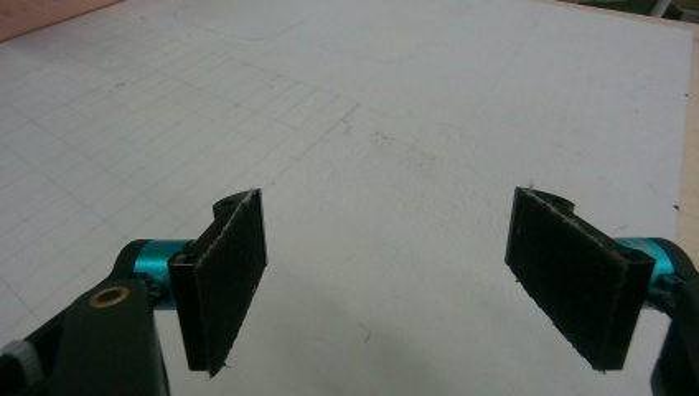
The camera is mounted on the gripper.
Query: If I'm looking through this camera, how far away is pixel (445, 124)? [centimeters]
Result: I'd estimate 24.1 centimeters.
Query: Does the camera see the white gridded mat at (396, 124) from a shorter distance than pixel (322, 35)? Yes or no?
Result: yes
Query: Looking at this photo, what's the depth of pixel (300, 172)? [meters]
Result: Its depth is about 0.214 meters.
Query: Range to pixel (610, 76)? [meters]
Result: Its depth is about 0.277 meters.
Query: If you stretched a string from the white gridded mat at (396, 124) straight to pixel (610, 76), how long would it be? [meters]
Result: It's about 0.181 meters.
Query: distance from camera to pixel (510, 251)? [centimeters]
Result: I'd estimate 10.4 centimeters.
